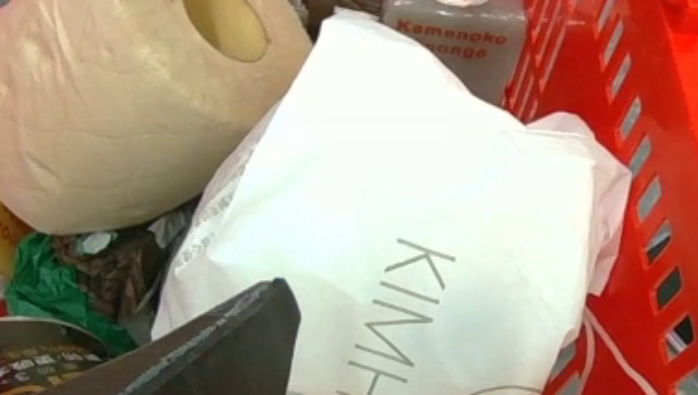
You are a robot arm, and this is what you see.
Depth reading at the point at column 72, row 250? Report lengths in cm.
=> About 37.5 cm
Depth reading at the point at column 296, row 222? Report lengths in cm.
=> About 21.8 cm
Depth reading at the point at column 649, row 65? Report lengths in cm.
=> About 23.9 cm
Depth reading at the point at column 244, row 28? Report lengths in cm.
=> About 36.8 cm
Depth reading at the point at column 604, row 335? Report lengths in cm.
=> About 25.7 cm
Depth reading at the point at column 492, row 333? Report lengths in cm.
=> About 21.9 cm
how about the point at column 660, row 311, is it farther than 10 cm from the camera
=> Yes
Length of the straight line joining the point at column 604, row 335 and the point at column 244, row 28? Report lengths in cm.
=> About 20.8 cm
